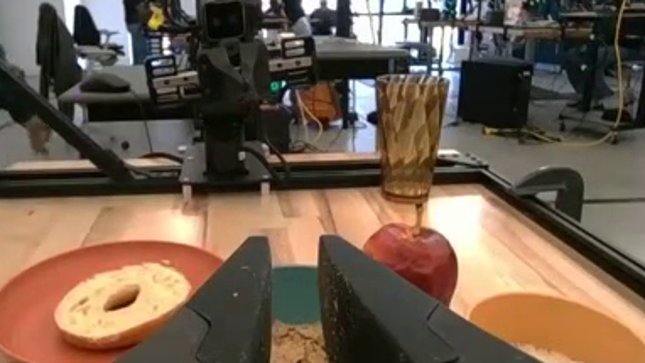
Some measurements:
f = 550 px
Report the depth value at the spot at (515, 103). Roughly 4.757 m from the viewpoint.
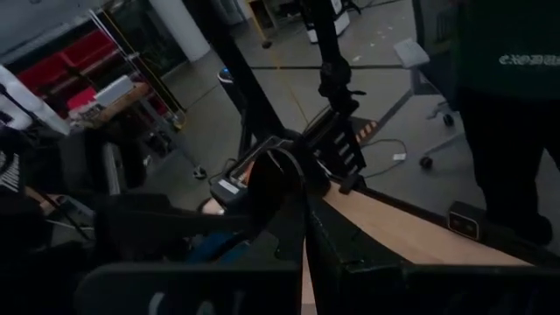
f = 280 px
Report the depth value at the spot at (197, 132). Roughly 3.726 m from the viewpoint.
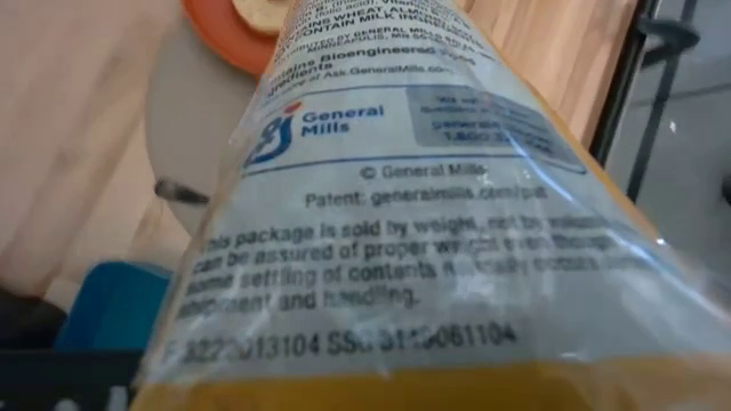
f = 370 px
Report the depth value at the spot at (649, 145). Roughly 1.682 m from the viewpoint.
